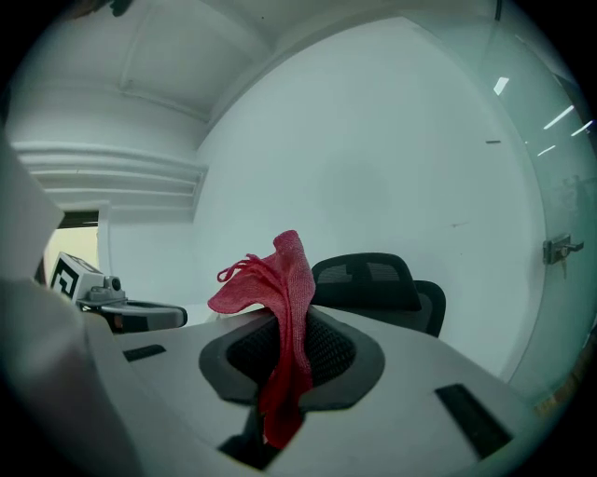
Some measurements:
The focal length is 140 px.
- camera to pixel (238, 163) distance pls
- The camera is 36.4 in from pixel (238, 163).
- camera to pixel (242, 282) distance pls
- The camera is 4.4 in from pixel (242, 282).
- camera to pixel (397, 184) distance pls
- The camera is 17.1 in from pixel (397, 184).
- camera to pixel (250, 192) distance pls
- The camera is 33.7 in from pixel (250, 192).
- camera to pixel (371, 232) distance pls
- The camera is 19.4 in from pixel (371, 232).
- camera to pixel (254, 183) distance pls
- The camera is 32.9 in from pixel (254, 183).
